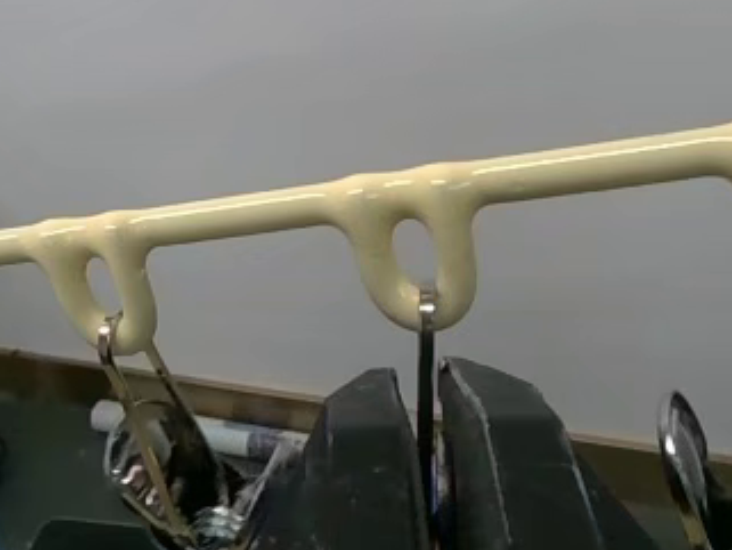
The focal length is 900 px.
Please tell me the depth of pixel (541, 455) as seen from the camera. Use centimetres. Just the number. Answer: 8
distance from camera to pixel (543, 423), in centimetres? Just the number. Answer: 8
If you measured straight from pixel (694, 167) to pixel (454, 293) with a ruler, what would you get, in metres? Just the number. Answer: 0.04
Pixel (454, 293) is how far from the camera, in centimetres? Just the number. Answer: 13
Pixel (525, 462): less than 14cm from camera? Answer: Yes.
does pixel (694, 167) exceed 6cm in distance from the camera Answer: Yes.
